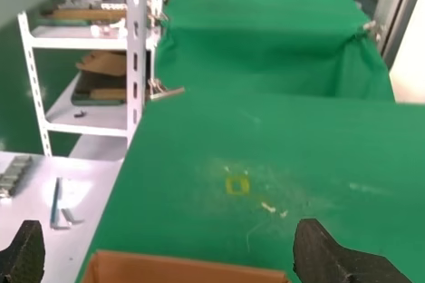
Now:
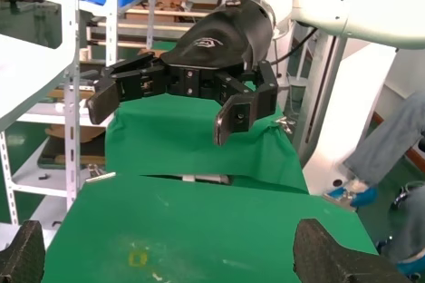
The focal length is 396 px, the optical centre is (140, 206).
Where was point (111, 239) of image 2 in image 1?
[196, 162]
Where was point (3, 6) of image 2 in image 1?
out of view
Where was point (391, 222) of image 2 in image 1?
out of view
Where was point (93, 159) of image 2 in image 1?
hidden
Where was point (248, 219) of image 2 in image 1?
[368, 135]
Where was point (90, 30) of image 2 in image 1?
out of view
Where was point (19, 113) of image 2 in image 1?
out of view
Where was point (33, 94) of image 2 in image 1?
out of view
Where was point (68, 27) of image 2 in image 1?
out of view
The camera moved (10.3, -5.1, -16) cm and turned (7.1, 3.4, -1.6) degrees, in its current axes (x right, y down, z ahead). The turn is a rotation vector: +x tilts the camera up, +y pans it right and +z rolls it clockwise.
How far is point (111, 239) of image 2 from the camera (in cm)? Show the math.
In image 1: (196, 162)
Lens distortion: small
With the camera's turn undone = (196, 162) rotated by (-7.1, -3.4, 1.6) degrees = (172, 213)
Disparity in x = 172 - 111 = 61 px
Pixels from centre = 172 - 140 = 32 px
Depth = (focal length × move right - pixels from centre × move ahead) / disparity = (396 × 10.3 - 32 × (-16)) / 61 = (4078.8 - (-512)) / 61 = 4590.8 / 61 = 75.3 cm
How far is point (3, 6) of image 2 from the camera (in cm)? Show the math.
In image 1: out of view, so can't triangulate
Depth ≈ 600.2 cm
